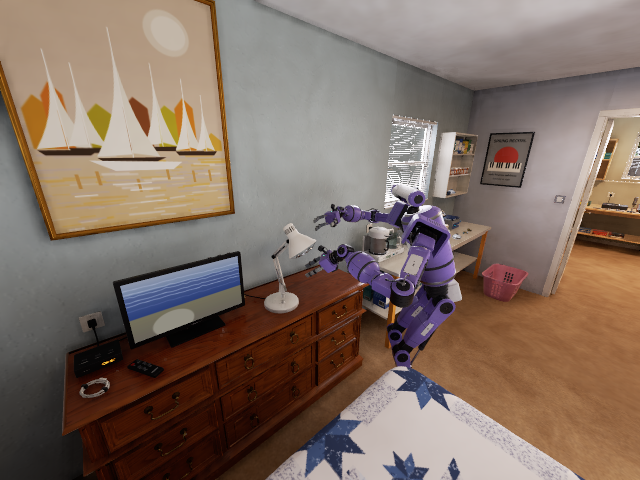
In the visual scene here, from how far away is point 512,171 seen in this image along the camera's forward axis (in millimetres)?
3238

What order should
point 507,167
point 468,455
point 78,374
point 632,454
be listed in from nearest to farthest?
point 468,455 < point 78,374 < point 632,454 < point 507,167

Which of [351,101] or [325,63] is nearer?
[325,63]

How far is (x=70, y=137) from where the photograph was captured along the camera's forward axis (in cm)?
106.6

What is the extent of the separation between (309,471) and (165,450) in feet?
2.346

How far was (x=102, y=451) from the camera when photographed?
1010 mm

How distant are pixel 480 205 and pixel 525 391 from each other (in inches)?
93.97

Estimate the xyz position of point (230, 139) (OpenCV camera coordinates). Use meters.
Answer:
(-0.515, -0.578, 1.508)

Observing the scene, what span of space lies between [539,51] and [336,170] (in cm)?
184.1

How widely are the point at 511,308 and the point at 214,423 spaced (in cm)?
319.7

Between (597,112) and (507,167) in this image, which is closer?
(597,112)

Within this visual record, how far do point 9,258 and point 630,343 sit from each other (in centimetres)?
448.4

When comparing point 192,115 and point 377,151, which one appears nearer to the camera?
point 192,115

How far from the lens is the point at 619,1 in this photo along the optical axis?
1.378m

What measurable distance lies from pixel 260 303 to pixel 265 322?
203 mm

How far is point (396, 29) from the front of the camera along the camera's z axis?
172.2 cm

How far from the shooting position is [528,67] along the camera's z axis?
2.447 m

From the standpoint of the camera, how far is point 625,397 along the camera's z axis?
6.276 feet

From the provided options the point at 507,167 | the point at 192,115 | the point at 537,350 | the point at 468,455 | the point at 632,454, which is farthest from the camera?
the point at 507,167

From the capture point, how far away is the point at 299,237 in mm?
1448

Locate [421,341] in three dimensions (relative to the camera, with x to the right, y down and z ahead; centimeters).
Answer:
(61.2, 61.2, 158.0)

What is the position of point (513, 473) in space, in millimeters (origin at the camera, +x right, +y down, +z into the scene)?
(706, 851, 956)

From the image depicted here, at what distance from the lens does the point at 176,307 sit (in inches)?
50.71
